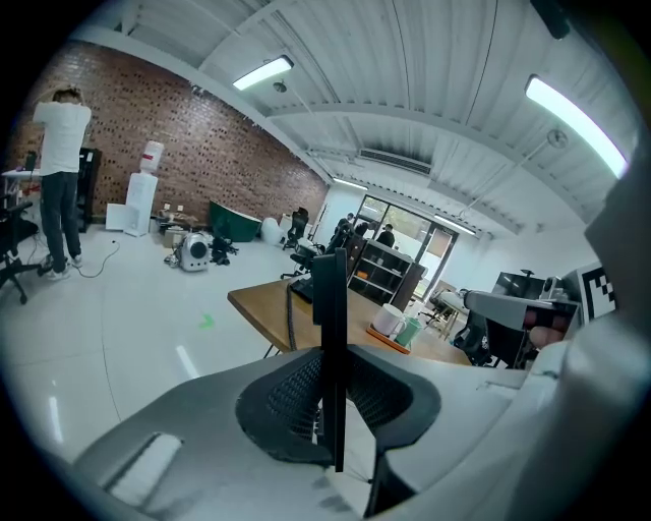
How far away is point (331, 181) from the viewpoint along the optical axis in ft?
15.81

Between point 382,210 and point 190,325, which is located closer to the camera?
point 190,325

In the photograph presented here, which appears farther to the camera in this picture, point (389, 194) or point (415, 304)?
point (389, 194)

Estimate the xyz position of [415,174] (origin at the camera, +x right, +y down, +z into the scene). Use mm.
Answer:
(1488, -1491, 2168)

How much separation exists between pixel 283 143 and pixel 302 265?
2.93 metres

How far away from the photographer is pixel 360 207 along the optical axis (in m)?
4.70

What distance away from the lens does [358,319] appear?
0.57m

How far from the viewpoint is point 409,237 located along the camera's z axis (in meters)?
4.27

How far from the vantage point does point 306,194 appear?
14.221ft

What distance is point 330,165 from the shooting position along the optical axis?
4.10 metres

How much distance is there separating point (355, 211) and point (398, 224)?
1.40 metres

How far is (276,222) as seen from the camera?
11.833 feet

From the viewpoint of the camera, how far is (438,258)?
3899 mm

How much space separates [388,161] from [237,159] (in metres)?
2.76

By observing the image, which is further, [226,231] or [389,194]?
[389,194]

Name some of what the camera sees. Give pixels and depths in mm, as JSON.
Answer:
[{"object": "handset", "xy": [303, 289], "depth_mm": 552}]

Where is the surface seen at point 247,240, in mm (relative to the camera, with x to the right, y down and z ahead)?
(-1611, -452, 2896)

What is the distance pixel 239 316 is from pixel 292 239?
2.52 metres
